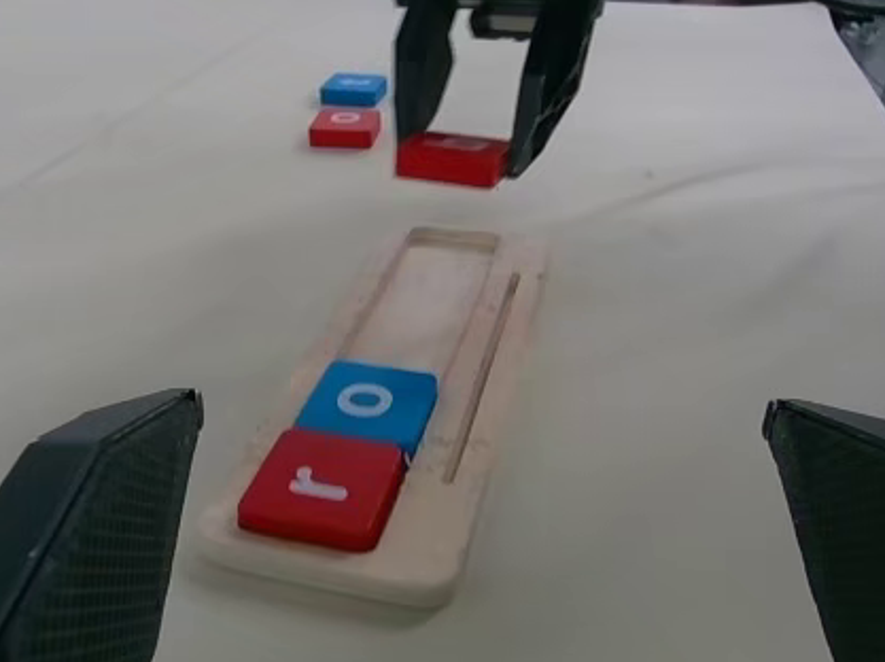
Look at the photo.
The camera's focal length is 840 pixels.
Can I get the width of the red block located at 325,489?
3 centimeters.
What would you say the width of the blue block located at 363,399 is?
3 centimeters.
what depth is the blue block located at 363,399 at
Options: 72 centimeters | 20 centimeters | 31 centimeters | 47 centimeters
20 centimeters
